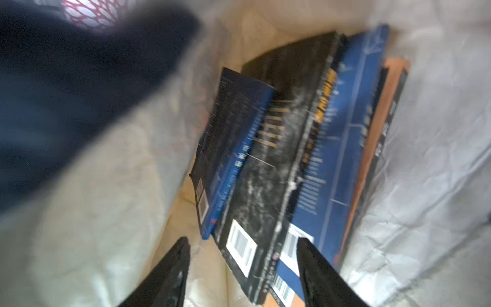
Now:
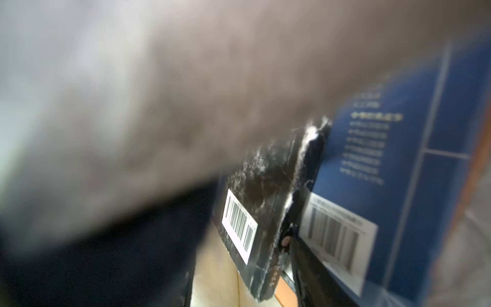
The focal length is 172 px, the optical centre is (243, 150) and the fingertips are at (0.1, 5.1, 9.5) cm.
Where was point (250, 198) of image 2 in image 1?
[251, 225]
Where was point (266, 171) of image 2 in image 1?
[264, 207]
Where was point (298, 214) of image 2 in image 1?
[282, 236]
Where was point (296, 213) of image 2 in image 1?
[281, 236]
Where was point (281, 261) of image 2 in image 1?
[271, 271]
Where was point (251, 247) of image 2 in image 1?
[251, 262]
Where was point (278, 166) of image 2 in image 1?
[272, 204]
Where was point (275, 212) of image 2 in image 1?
[270, 235]
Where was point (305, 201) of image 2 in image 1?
[285, 230]
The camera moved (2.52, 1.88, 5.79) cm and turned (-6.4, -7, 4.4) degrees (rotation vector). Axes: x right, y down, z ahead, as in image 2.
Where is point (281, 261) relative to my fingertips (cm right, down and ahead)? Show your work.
Same point in image 1: (271, 271)
Lens distortion: small, but non-square pixels can throw off triangulation
Depth ≈ 9.3 cm
Right of the camera ≈ 2.1 cm
Down from the camera ≈ 5.6 cm
Offset = (right, down, depth) - fingertips = (2.1, 5.6, 9.3) - (0.1, 5.1, 9.5) = (2.0, 0.5, -0.2) cm
Between the fingers? yes
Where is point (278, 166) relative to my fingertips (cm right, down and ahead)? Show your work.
Same point in image 1: (272, 204)
Lens distortion: small, but non-square pixels can throw off triangulation
Depth ≈ 9.4 cm
Right of the camera = (x - centre x) · depth / focal length = (278 - 243) · 9.4 / 172 = 1.9 cm
Down from the camera = (y - centre y) · depth / focal length = (166 - 150) · 9.4 / 172 = 0.9 cm
Offset = (right, down, depth) - fingertips = (1.9, 0.9, 9.4) - (0.1, 5.1, 9.5) = (1.8, -4.2, -0.1) cm
Between the fingers? no
